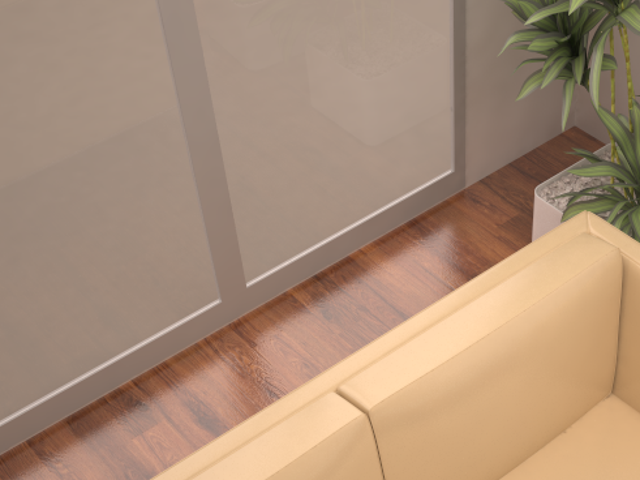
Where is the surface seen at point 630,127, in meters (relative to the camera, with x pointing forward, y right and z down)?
(3.48, 0.94, -0.34)

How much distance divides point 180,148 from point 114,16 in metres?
0.47

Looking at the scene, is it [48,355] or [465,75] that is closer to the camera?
[48,355]

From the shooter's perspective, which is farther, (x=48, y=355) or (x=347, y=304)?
(x=347, y=304)

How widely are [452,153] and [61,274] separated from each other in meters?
1.52

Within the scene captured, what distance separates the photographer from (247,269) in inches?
150

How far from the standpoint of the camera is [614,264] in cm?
279

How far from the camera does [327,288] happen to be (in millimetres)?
3988

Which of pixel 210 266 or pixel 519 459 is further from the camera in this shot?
pixel 210 266

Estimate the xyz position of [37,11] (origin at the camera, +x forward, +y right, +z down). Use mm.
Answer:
(2908, -677, -546)

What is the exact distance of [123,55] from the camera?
3.12m

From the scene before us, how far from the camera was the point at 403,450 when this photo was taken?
2.56 meters

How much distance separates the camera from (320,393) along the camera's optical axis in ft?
8.42

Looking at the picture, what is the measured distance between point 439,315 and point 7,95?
121 cm

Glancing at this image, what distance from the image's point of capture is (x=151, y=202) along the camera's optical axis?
11.2 ft

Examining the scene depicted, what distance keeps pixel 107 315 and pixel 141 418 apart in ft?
1.14

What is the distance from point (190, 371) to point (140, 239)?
1.71ft

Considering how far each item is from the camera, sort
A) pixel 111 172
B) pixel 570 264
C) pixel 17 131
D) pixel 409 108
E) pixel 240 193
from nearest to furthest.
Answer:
pixel 570 264 < pixel 17 131 < pixel 111 172 < pixel 240 193 < pixel 409 108

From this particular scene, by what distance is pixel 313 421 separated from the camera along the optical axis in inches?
97.0

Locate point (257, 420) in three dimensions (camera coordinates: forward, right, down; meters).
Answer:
(2.52, -0.14, 0.40)

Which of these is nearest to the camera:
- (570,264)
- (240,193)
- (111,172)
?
(570,264)

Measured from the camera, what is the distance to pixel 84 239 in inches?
131

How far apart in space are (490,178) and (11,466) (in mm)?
2020
